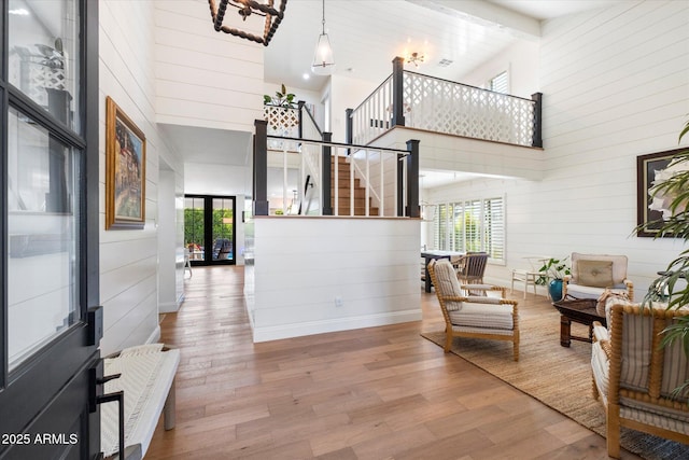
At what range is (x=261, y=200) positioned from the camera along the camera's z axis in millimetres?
3320

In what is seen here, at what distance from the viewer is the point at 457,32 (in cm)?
600

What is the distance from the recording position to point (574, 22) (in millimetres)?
5145

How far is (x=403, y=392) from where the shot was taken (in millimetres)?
2344

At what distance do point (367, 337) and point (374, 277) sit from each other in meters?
0.77

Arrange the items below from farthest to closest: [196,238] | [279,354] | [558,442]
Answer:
[196,238], [279,354], [558,442]

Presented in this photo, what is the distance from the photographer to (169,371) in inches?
64.0

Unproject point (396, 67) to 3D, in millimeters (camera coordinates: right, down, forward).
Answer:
(845, -2630, 4832)

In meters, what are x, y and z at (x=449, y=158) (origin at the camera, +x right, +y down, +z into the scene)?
(1.79, -1.21, 5.10)

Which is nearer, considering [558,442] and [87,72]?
[87,72]

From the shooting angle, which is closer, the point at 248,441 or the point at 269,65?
the point at 248,441

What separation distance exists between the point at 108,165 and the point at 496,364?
353 cm

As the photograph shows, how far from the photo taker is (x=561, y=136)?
5391mm

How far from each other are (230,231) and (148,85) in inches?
336

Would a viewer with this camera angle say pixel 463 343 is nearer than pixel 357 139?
Yes

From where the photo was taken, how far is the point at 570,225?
206 inches

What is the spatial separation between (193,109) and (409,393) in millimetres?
3514

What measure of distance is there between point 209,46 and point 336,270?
2.93m

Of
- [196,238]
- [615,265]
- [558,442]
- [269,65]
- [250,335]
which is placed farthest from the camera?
[196,238]

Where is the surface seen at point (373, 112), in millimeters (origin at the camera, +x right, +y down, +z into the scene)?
(541, -2225, 5664)

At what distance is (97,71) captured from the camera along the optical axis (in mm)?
950

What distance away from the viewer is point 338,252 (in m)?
3.73

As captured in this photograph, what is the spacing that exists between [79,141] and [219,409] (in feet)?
6.58
